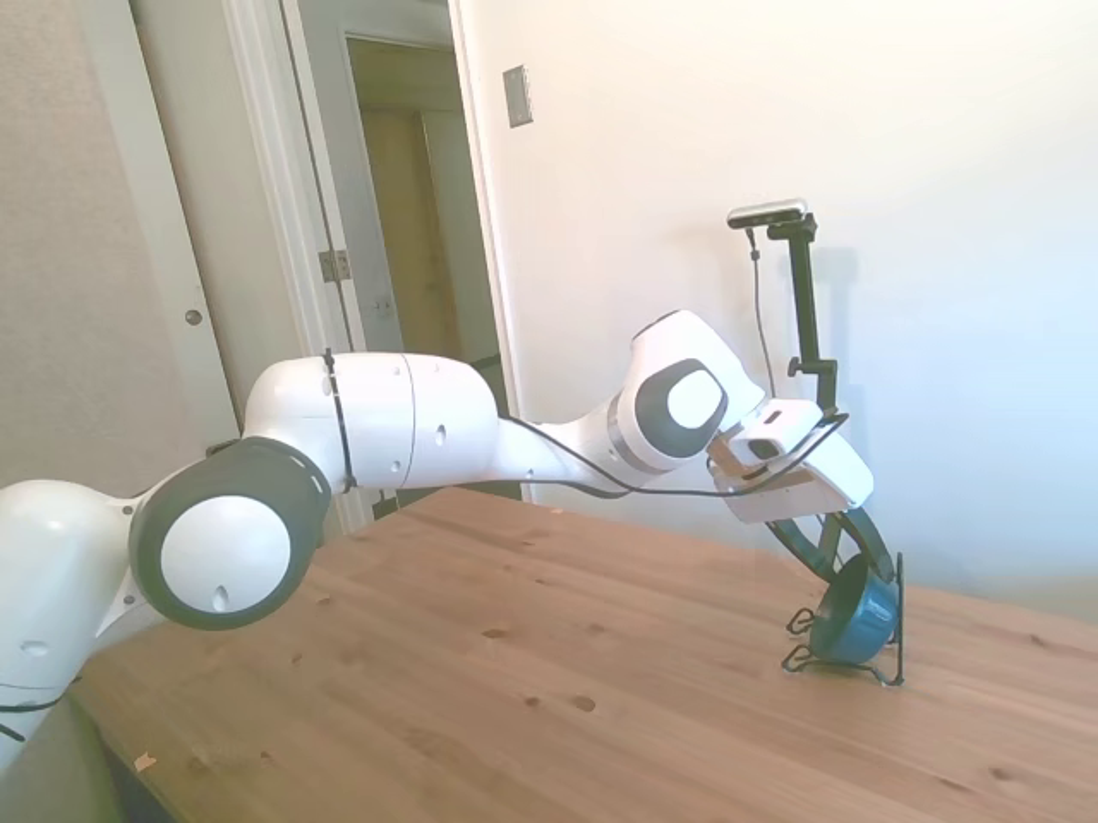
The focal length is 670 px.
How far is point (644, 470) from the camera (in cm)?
64.6
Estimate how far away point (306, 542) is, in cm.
42.1
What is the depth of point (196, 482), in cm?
39.2
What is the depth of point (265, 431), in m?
0.459
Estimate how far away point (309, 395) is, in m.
0.469
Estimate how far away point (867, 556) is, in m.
0.662
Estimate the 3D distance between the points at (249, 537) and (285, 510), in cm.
2.7
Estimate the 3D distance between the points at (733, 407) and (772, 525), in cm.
17.4
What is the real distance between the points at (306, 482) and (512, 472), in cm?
24.1
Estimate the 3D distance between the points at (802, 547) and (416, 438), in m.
0.474
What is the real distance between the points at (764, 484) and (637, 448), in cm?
17.7
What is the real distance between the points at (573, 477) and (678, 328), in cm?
18.5
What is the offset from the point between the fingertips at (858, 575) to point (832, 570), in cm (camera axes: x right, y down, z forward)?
-1.1, 0.4, 3.8
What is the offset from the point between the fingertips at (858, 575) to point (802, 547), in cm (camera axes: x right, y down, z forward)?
-4.7, -2.2, 3.4
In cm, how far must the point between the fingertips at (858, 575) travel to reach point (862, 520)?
8.8
